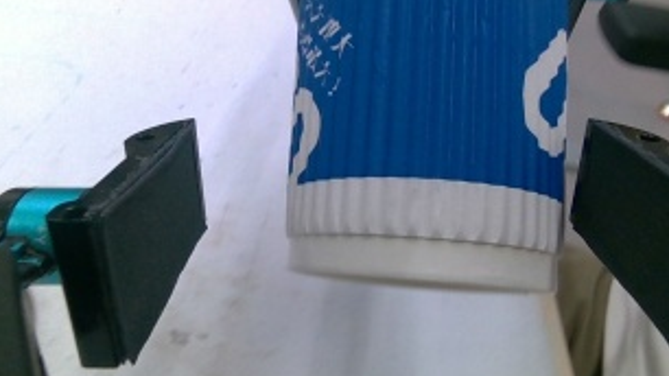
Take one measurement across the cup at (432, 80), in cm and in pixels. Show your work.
Physical size ~ 5.3 cm
Edges: (298, 77), (565, 84)
Apparent size = sqrt((565 - 298)**2 + (84 - 77)**2) = 267 px
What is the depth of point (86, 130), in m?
0.299
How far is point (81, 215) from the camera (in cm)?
6.7
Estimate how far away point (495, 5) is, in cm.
8.8
